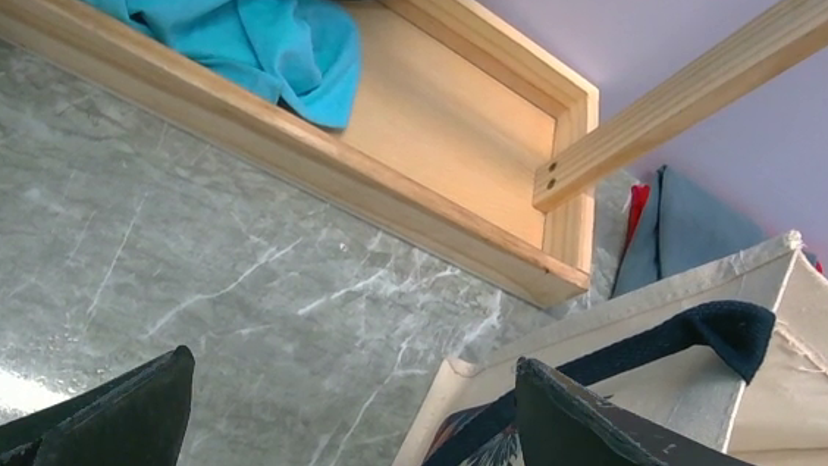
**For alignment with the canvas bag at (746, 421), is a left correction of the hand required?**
Nope

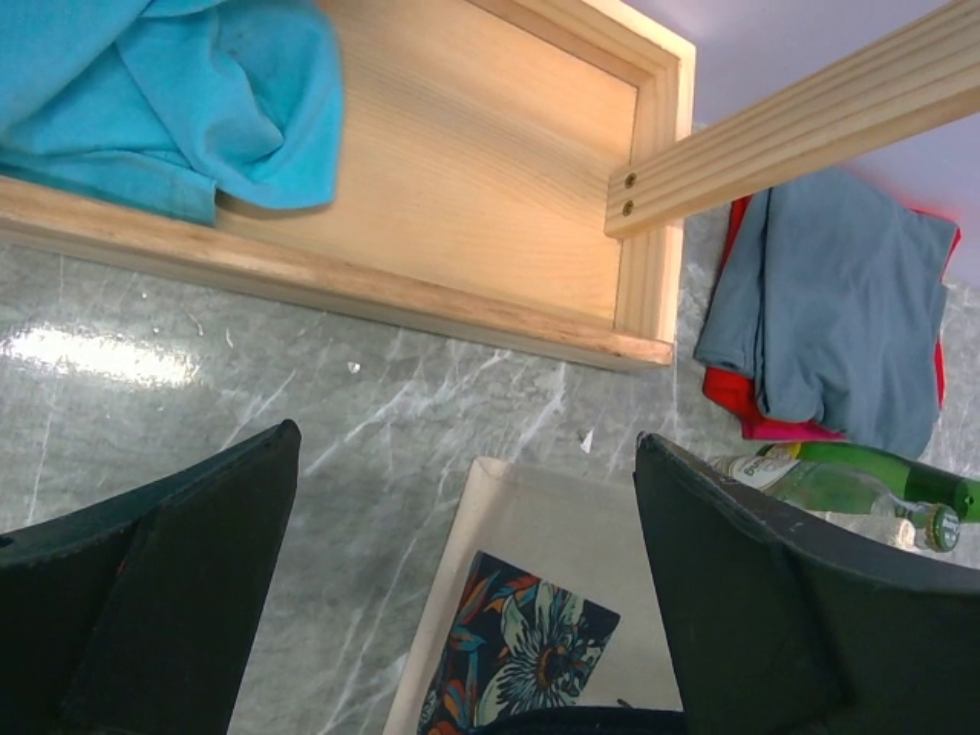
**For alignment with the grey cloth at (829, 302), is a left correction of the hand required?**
Nope

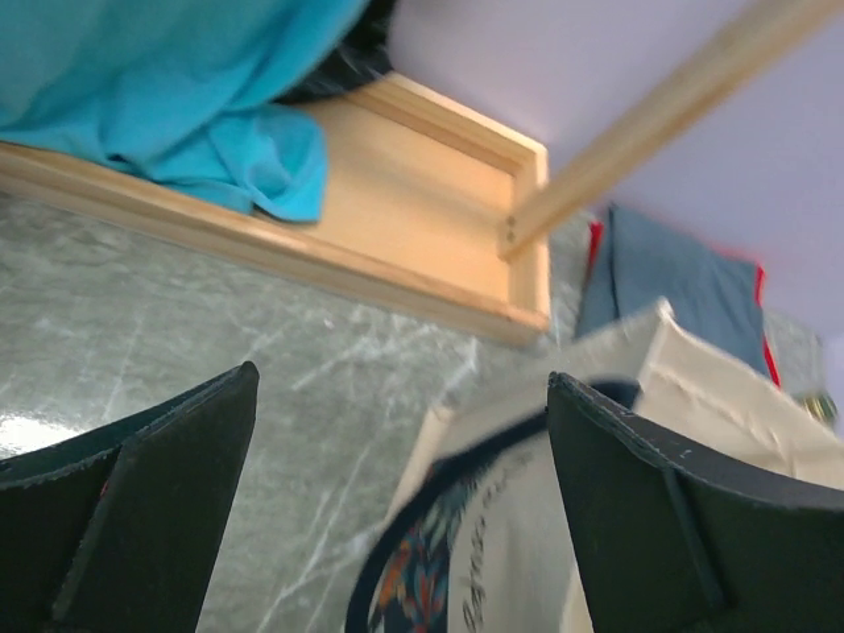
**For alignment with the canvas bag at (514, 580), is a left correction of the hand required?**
Nope

